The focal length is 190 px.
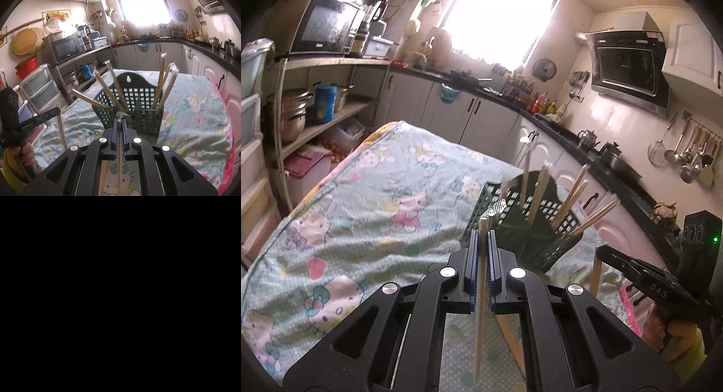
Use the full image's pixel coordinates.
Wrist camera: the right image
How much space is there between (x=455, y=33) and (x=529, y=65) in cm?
94.5

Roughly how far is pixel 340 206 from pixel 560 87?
7.969 ft

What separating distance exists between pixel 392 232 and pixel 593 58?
196.3cm

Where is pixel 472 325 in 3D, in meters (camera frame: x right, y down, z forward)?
(-0.012, 0.174, 0.197)

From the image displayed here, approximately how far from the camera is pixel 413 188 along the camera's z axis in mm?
372

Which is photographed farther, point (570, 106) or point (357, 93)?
point (570, 106)

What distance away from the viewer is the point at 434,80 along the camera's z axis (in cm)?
131.6

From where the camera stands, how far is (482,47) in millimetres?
1676

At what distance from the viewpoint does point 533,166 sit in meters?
1.210

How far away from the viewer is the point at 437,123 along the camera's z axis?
155.1 centimetres

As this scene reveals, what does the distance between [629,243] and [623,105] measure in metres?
1.226

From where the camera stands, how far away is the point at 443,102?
1437mm

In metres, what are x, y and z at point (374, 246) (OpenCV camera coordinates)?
(-0.152, 0.077, 0.224)

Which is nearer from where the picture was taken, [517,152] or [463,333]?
[463,333]

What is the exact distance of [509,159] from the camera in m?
1.572

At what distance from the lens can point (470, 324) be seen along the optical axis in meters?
0.198

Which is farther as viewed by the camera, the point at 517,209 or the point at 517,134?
the point at 517,134
